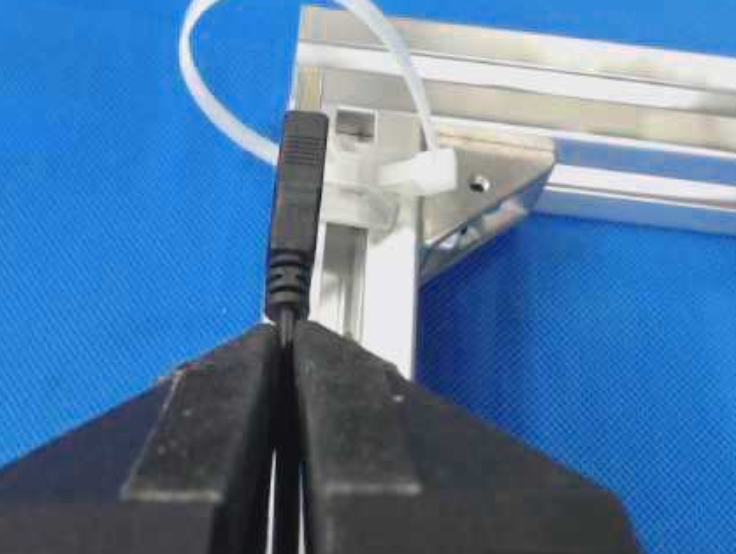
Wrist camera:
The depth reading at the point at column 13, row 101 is 258 mm.
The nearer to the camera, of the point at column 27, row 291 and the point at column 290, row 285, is the point at column 290, row 285.
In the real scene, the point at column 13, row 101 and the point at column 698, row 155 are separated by 150 mm, point to point.
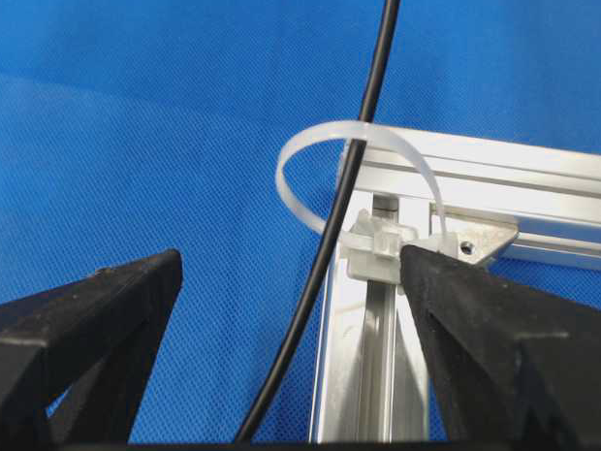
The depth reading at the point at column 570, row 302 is 107 mm.
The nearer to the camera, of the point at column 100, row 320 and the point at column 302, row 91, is the point at column 100, row 320.
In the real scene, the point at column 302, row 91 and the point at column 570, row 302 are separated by 151 mm, point to point.
